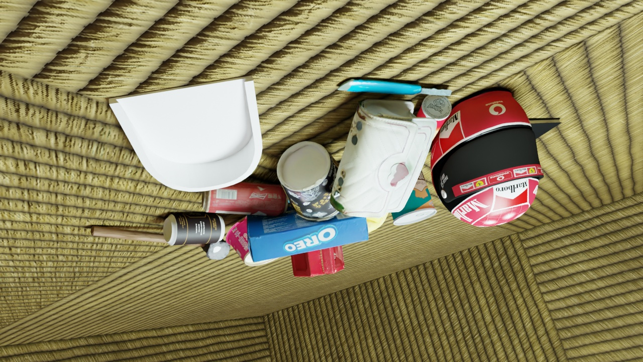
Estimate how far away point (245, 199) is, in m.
0.912
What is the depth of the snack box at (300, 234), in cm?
98.7
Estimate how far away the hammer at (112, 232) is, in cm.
111.0
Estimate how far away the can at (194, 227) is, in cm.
108.8
